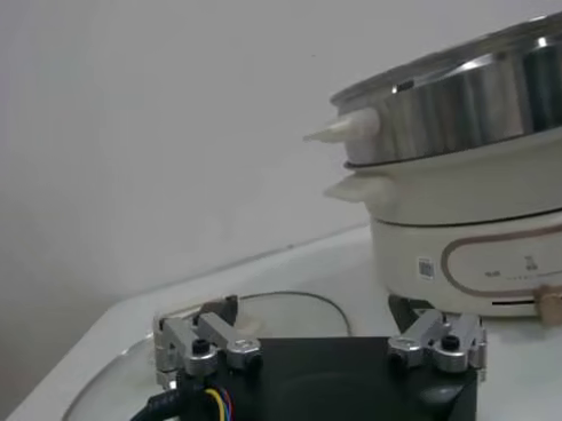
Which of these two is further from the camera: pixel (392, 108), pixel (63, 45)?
pixel (63, 45)

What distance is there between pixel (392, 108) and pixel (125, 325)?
0.492 meters

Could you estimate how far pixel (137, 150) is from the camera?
0.666 meters

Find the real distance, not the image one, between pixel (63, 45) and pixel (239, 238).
0.435 meters

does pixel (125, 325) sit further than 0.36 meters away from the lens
yes

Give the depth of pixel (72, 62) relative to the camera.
0.632 meters

